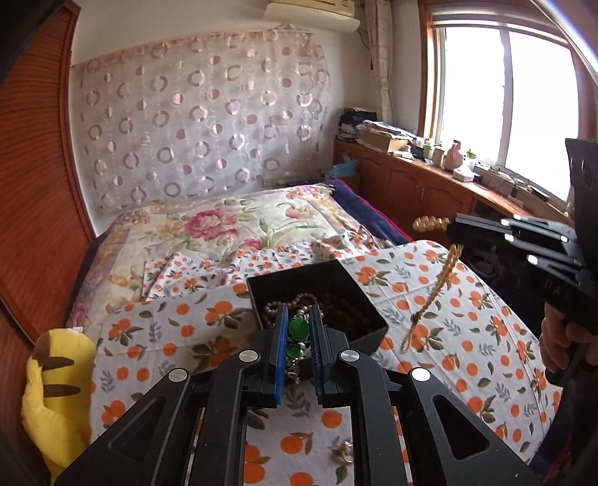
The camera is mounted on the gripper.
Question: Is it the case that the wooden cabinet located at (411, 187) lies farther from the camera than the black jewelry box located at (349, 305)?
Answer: yes

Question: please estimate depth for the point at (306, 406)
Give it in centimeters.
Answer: 20.4 cm

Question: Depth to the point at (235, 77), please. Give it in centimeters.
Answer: 144.2 cm

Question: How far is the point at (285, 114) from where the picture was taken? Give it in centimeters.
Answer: 178.7 cm

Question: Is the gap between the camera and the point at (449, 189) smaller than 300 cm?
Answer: yes

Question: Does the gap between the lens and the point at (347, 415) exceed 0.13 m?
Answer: yes

